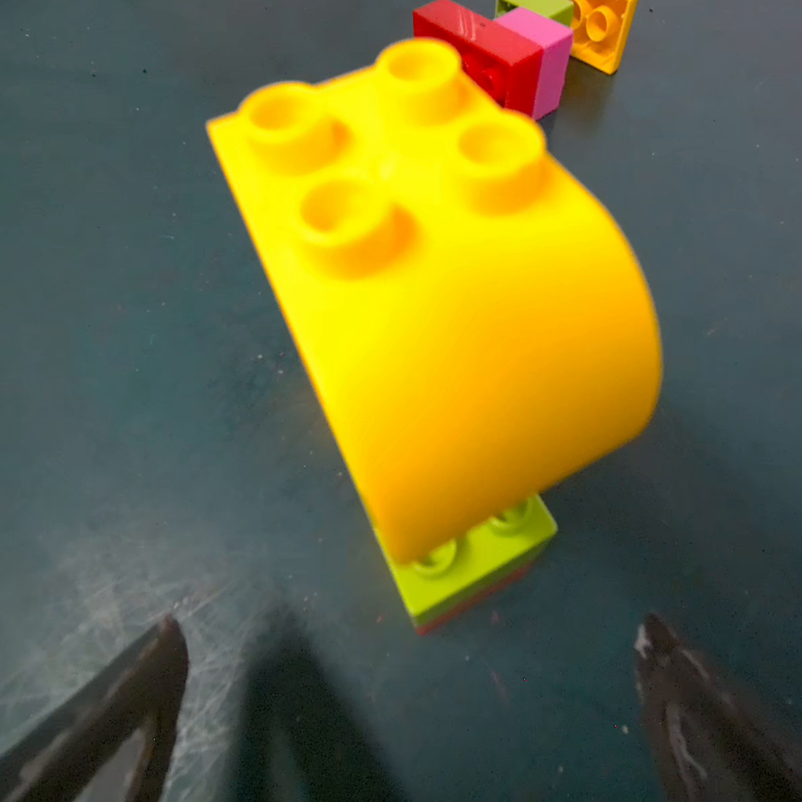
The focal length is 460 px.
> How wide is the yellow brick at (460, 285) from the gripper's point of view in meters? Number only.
0.041
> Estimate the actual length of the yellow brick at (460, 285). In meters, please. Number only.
0.068
